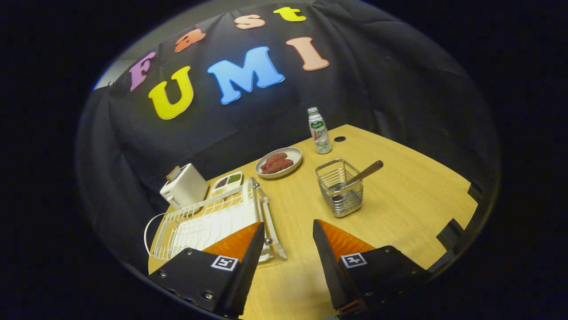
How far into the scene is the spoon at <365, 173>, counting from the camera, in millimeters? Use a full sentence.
From the viewpoint of this photo, the spoon at <365, 173> is 204 mm away.
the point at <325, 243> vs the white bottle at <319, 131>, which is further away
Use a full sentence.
In this photo, of the point at <325, 243> and the white bottle at <319, 131>, the more distant one is the white bottle at <319, 131>.
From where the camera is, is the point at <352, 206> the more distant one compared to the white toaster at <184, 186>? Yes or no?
no
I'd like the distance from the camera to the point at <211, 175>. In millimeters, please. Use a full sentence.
The estimated depth of the point at <211, 175> from the camera is 777 mm.
